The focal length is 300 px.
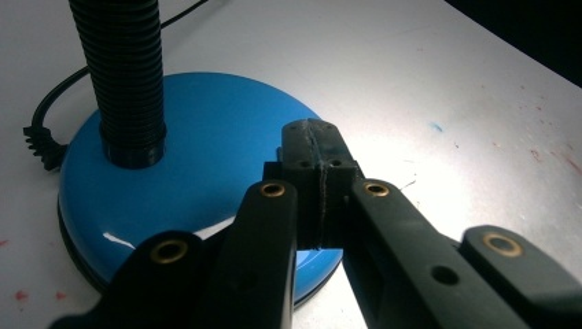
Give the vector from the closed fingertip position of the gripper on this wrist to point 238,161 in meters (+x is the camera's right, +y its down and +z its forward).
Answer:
(-0.030, 0.003, 0.037)

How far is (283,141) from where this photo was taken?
0.100 m

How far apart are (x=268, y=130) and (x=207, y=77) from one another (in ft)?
0.164

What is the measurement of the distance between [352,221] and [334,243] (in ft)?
0.043

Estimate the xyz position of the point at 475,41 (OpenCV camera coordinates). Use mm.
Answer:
(261, -174, 418)

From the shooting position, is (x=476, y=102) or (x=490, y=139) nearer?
(x=490, y=139)

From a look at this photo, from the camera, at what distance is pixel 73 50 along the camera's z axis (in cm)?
18.9

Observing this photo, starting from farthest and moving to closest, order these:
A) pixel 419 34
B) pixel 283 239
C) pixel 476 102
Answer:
pixel 419 34 > pixel 476 102 > pixel 283 239

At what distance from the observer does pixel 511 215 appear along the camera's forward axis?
21.4 centimetres

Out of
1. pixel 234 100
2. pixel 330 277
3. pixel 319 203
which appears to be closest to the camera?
pixel 319 203

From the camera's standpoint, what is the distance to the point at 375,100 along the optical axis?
25.4cm

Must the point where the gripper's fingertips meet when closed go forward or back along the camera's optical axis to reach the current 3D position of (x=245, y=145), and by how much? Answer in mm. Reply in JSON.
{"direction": "forward", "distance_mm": 43}

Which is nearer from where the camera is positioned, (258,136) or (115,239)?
(115,239)

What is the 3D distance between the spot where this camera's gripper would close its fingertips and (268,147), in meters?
0.050

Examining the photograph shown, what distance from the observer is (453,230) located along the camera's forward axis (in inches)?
7.48

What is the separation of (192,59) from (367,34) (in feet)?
0.666

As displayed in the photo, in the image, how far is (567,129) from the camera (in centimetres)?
32.6

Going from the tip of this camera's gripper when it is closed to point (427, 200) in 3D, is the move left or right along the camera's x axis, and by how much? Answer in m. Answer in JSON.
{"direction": "right", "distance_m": 0.087}

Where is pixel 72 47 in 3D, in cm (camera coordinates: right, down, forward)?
(-14.1, -7.6, 19.0)

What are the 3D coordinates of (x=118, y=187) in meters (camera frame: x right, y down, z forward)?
(-0.070, 0.009, 0.119)

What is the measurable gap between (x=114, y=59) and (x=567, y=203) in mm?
324

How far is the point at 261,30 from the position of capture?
0.269 m

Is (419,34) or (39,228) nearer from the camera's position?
(39,228)

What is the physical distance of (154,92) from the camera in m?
0.105

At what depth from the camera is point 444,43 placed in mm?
379

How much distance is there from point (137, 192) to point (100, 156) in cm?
2.3

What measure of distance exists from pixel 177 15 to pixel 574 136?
411 mm
